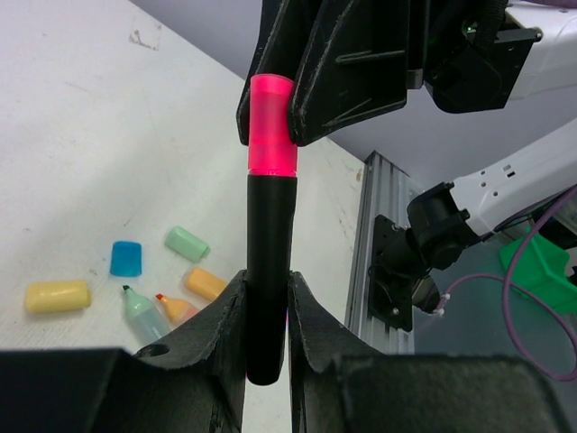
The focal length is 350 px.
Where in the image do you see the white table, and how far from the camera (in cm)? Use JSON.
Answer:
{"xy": [81, 135], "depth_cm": 38.7}

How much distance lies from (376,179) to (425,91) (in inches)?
7.16

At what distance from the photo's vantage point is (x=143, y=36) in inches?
21.94

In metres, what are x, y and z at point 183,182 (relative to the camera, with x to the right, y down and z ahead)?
(-0.134, -0.044, 0.426)

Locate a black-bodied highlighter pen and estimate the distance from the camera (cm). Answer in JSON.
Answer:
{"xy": [268, 234], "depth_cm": 11.3}

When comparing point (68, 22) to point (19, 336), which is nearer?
point (19, 336)

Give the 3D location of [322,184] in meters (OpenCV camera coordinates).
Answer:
(0.046, -0.058, 0.581)

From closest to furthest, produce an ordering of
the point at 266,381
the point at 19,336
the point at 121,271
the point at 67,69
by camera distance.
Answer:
the point at 266,381 < the point at 19,336 < the point at 121,271 < the point at 67,69

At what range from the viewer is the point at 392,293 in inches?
19.20

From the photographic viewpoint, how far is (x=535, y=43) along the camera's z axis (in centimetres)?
24.4

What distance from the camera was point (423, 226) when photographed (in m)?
0.445

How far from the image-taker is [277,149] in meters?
0.114

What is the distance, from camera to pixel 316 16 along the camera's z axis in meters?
0.129

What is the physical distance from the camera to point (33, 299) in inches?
10.30

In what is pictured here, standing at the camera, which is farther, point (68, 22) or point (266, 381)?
point (68, 22)

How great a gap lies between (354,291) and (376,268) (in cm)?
5.4

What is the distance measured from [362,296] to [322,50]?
1.283 ft

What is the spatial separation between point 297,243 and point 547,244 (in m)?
0.601

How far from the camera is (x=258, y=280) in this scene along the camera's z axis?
0.384 ft
